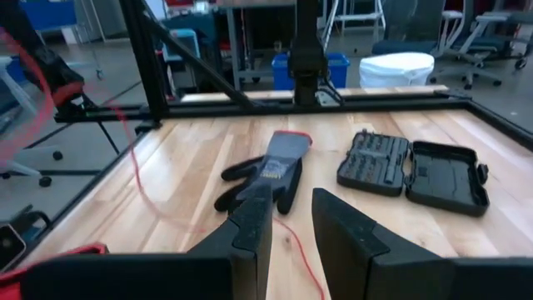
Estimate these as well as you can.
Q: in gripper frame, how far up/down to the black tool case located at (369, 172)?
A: Move 4.4 in down.
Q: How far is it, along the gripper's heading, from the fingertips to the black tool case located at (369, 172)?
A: It's 10.5 in.
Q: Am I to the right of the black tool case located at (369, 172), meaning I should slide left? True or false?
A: false
